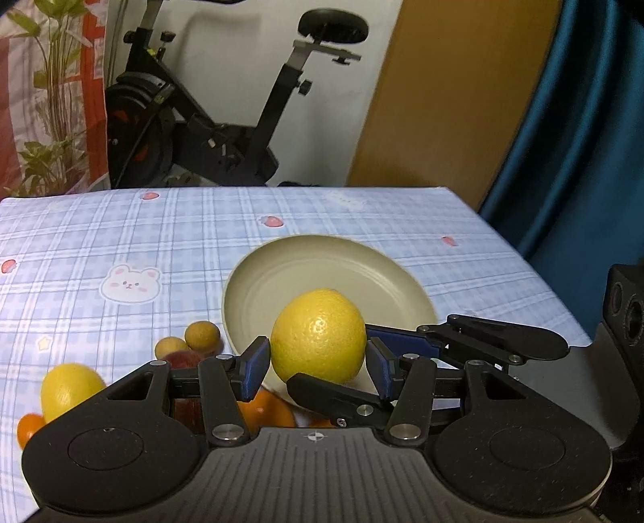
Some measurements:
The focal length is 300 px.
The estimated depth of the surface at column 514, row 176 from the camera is 52.0 cm.
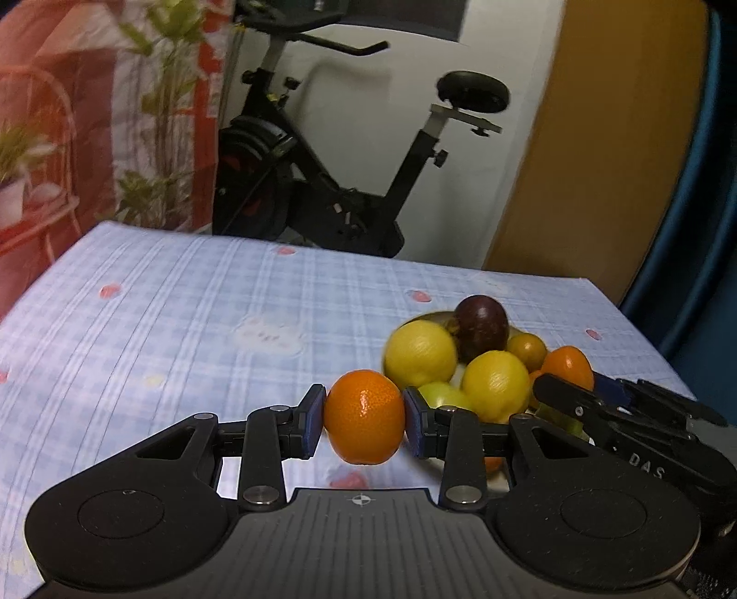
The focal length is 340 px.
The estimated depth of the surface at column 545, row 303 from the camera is 44.4 cm.
